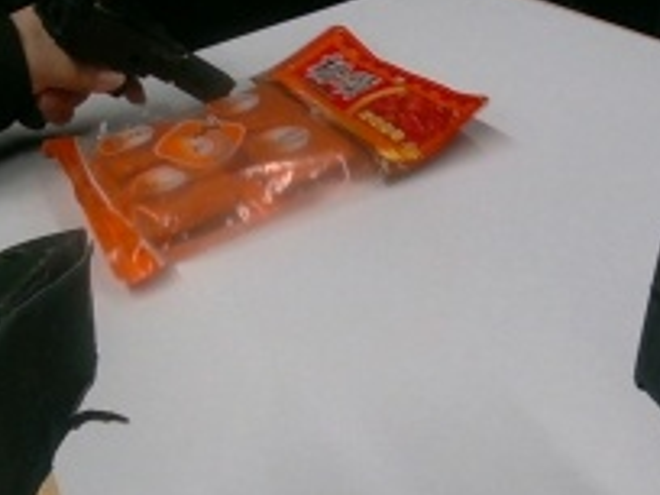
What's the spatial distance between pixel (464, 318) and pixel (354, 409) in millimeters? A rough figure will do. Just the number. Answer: 73
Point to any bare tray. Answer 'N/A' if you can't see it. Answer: N/A
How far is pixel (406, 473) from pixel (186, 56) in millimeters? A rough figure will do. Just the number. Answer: 330
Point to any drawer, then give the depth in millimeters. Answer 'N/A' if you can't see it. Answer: N/A
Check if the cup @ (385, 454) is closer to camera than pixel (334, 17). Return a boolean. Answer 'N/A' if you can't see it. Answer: N/A
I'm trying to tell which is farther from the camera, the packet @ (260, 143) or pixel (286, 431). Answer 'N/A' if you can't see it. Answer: packet @ (260, 143)
